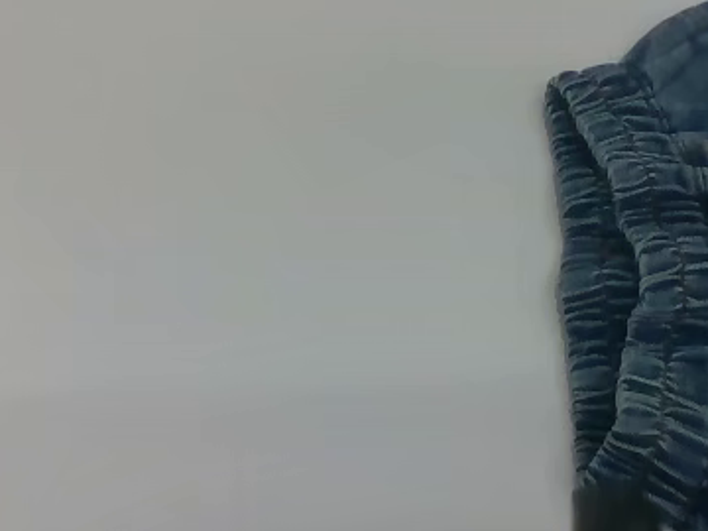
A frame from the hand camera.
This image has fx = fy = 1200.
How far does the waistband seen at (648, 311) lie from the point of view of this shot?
48.6 cm
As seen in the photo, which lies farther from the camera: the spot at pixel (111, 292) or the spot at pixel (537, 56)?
the spot at pixel (537, 56)
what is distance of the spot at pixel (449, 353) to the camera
50.3 cm
